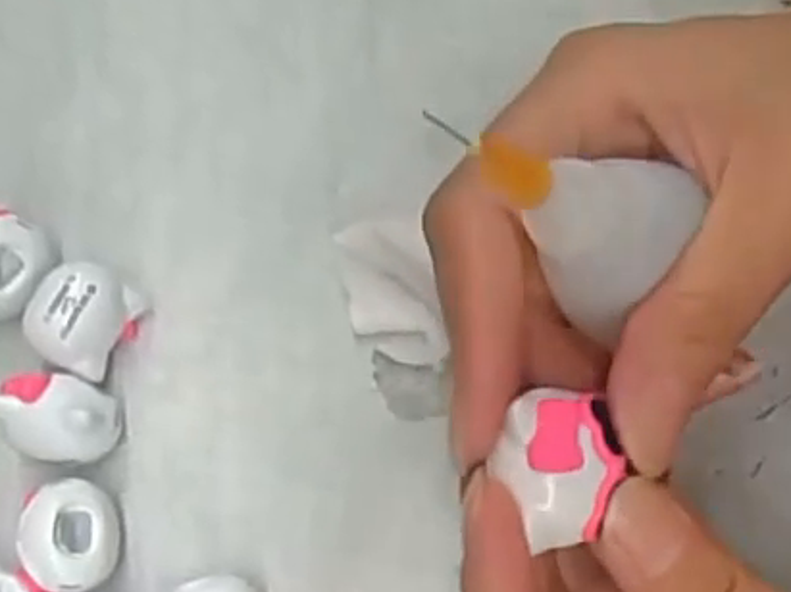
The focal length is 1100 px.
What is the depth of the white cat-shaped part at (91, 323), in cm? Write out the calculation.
Endpoints: (112, 270), (49, 369)
Actual size ≈ 2.8 cm
Apparent size = sqrt((112 - 49)^2 + (369 - 270)^2) = 117 px
Depth = focal length * actual size / apparent size = 1100 * 2.8 / 117 = 26.3 cm
